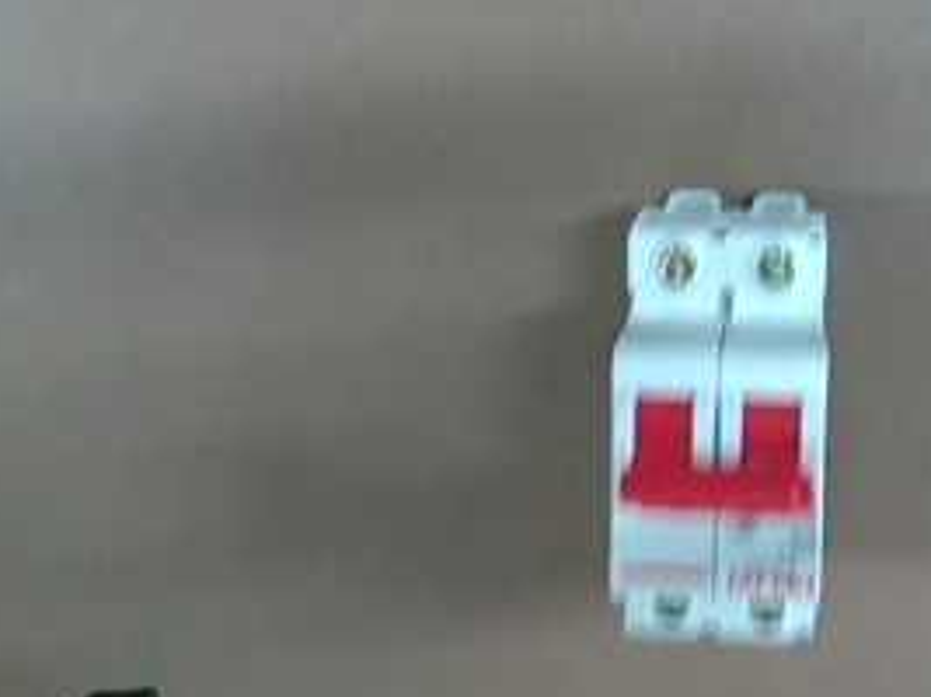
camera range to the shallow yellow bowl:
not in the image
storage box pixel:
not found
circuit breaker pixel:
(723, 461)
